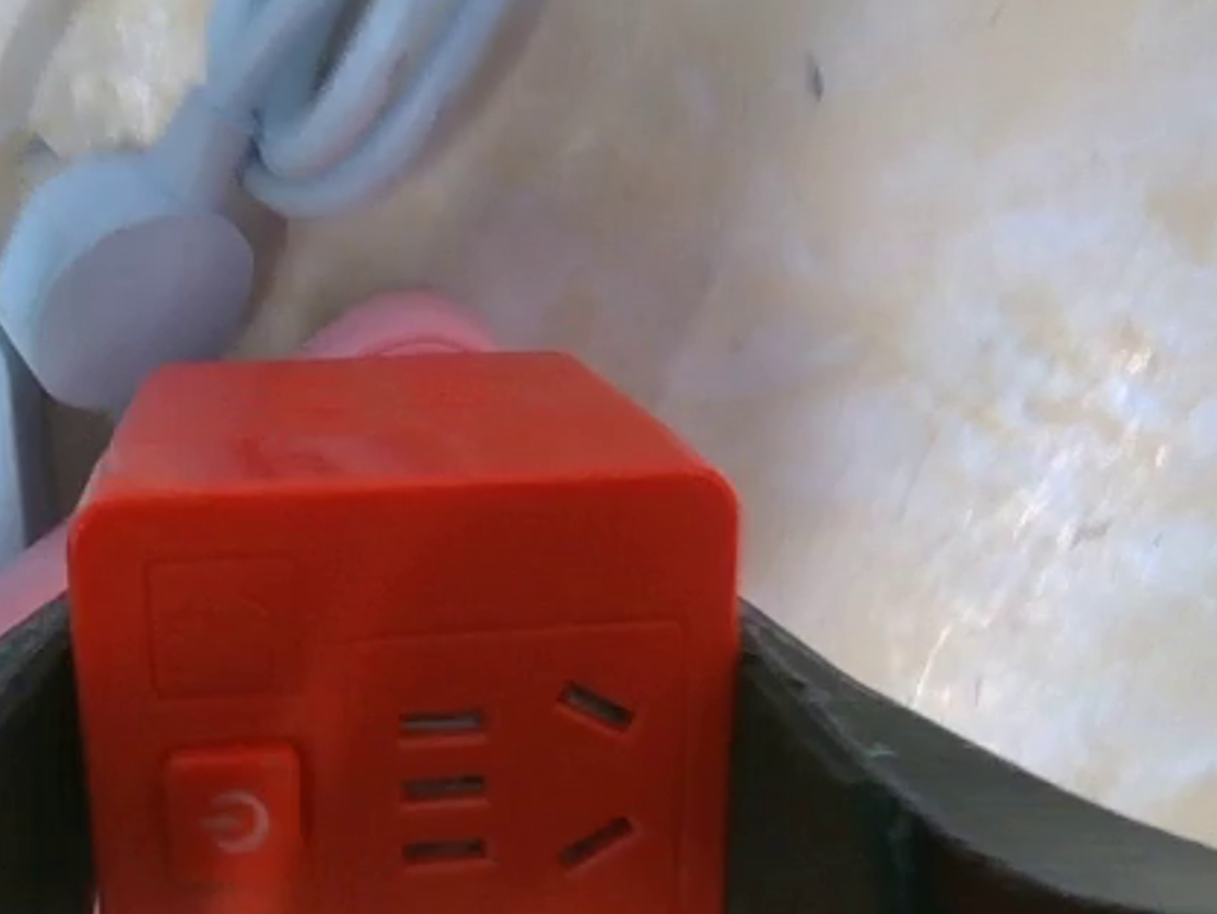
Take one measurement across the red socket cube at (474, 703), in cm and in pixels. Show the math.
Actual size ≈ 5.6 cm
Edge pixels: (84, 732), (731, 685)
Size in pixels = √((731 − 84)² + (732 − 685)²) = 649 px
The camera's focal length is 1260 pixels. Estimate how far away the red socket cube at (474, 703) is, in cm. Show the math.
Distance from the camera = focal length × actual size ÷ size in pixels = 1260 × 5.6 ÷ 649 = 10.9 cm
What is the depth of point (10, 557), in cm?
19.4
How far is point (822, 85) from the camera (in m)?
0.176
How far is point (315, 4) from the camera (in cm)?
17.9
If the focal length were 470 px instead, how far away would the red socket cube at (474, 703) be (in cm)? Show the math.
Distance from the camera = focal length × actual size ÷ size in pixels = 470 × 5.6 ÷ 649 = 4.1 cm
